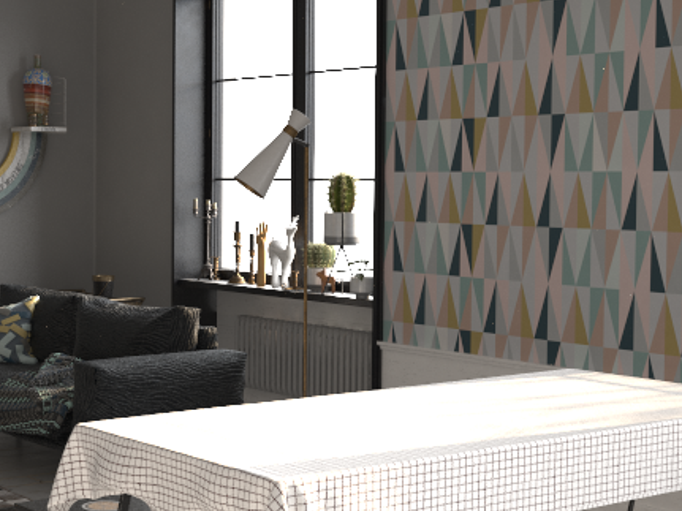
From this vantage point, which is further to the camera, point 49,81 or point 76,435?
point 49,81

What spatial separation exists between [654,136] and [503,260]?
37.6 inches

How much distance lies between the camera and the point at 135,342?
6.63m

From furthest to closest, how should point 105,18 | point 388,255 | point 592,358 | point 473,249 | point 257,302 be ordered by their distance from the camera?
point 105,18 → point 257,302 → point 388,255 → point 473,249 → point 592,358

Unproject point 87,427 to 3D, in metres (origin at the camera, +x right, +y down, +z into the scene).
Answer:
(-0.61, 0.42, 3.36)

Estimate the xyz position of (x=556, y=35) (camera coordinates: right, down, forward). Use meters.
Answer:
(0.92, -0.95, 6.13)

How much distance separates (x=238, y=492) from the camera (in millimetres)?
2902

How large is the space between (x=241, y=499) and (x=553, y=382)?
167cm

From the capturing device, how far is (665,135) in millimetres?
5733

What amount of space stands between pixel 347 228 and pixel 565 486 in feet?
12.7

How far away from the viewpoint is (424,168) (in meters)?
6.75

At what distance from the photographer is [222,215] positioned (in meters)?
8.56

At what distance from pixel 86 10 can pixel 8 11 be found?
566 mm

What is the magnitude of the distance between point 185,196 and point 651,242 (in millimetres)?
3362

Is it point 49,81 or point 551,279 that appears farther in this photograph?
point 49,81

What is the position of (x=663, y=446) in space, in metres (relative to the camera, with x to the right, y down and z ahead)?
(0.81, 0.48, 3.63)

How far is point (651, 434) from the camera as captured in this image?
3591 mm

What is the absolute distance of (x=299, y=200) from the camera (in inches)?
306

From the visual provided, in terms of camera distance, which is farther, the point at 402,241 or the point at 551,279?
the point at 402,241

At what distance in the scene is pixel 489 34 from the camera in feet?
21.1

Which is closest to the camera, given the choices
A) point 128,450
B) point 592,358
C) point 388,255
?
point 128,450

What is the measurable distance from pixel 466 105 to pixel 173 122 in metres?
2.35

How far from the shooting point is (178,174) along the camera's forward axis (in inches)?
327
